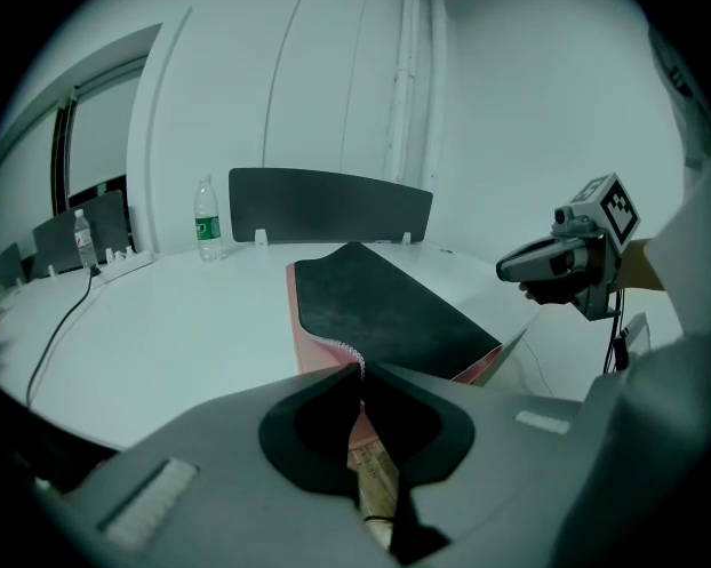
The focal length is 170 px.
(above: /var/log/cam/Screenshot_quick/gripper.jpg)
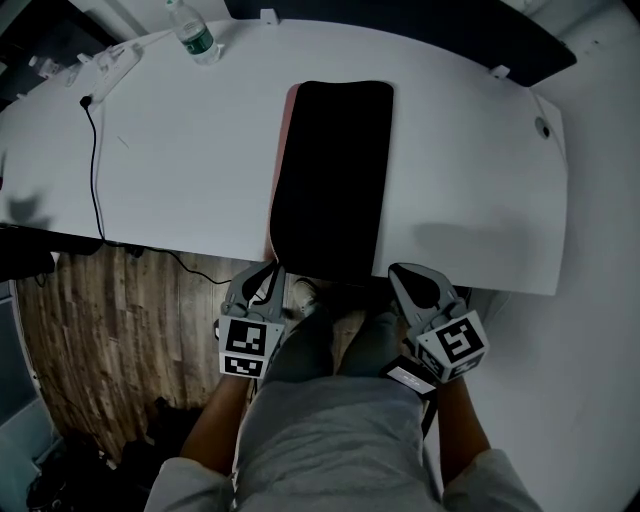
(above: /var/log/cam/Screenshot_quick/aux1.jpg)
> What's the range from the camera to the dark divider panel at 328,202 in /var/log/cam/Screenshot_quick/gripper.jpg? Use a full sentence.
Seen from the camera, the dark divider panel at 328,202 in /var/log/cam/Screenshot_quick/gripper.jpg lies at a depth of 56.3cm.
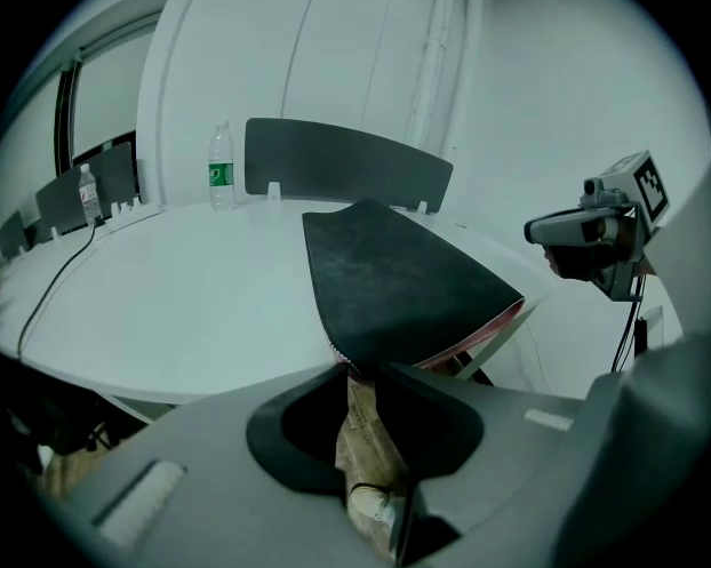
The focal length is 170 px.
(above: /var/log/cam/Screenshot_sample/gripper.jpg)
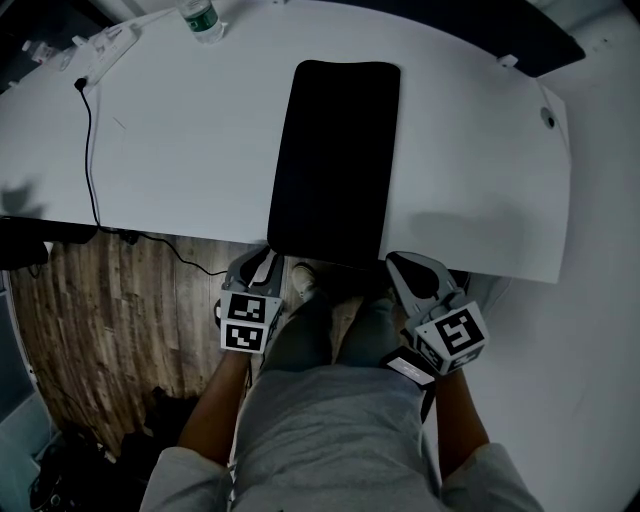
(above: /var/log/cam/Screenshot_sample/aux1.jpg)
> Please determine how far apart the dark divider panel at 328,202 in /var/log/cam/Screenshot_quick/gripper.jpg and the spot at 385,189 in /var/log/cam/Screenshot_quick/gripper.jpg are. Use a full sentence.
The real-world distance between the dark divider panel at 328,202 in /var/log/cam/Screenshot_quick/gripper.jpg and the spot at 385,189 in /var/log/cam/Screenshot_quick/gripper.jpg is approximately 23.1cm.
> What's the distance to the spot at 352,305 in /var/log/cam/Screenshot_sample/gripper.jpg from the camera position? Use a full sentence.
The camera sees the spot at 352,305 in /var/log/cam/Screenshot_sample/gripper.jpg at a depth of 14.8cm.
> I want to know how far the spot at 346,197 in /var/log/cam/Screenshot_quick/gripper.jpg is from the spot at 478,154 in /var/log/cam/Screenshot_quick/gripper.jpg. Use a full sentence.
The spot at 346,197 in /var/log/cam/Screenshot_quick/gripper.jpg and the spot at 478,154 in /var/log/cam/Screenshot_quick/gripper.jpg are 73.6cm apart.
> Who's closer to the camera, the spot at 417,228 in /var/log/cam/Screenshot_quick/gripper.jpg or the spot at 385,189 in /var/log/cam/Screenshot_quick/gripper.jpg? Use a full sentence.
Of the spot at 417,228 in /var/log/cam/Screenshot_quick/gripper.jpg and the spot at 385,189 in /var/log/cam/Screenshot_quick/gripper.jpg, the shallower in depth is the spot at 385,189 in /var/log/cam/Screenshot_quick/gripper.jpg.
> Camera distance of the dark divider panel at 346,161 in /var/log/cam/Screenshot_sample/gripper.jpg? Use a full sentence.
From where the picture was taken, the dark divider panel at 346,161 in /var/log/cam/Screenshot_sample/gripper.jpg is about 50.4cm away.
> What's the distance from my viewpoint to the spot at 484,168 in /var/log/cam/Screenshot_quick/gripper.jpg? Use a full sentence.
The spot at 484,168 in /var/log/cam/Screenshot_quick/gripper.jpg sits 63.1cm from the camera.
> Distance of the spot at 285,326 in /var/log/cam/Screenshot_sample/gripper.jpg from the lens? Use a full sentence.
The spot at 285,326 in /var/log/cam/Screenshot_sample/gripper.jpg has a depth from the camera of 13.2cm.
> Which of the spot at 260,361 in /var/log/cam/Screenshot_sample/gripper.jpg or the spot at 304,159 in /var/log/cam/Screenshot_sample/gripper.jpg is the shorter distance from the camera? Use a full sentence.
Between the spot at 260,361 in /var/log/cam/Screenshot_sample/gripper.jpg and the spot at 304,159 in /var/log/cam/Screenshot_sample/gripper.jpg, the lens is nearest to the spot at 260,361 in /var/log/cam/Screenshot_sample/gripper.jpg.
